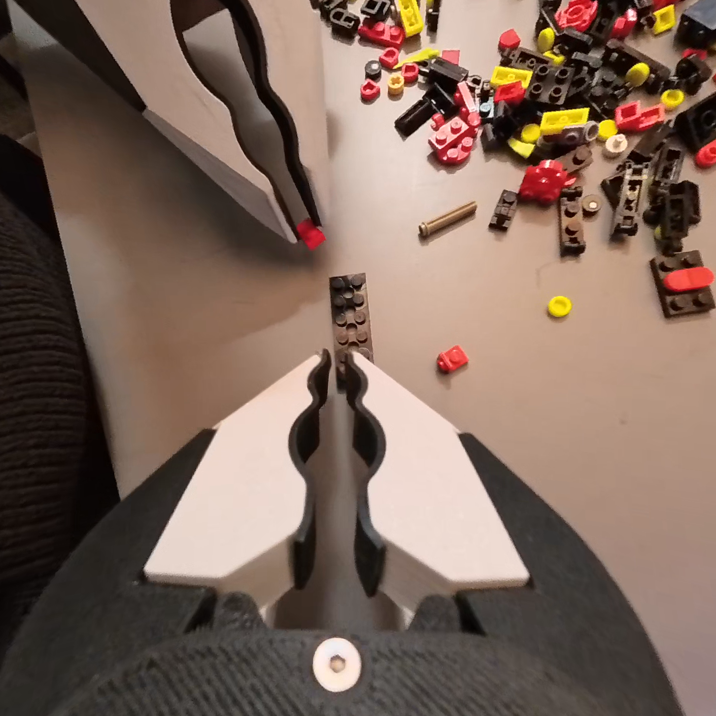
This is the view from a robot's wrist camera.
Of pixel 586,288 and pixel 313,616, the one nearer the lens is pixel 313,616.
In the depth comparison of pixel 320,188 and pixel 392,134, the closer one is pixel 320,188.
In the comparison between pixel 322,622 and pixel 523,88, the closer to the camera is pixel 322,622.
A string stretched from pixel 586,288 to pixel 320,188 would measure 0.113 metres.
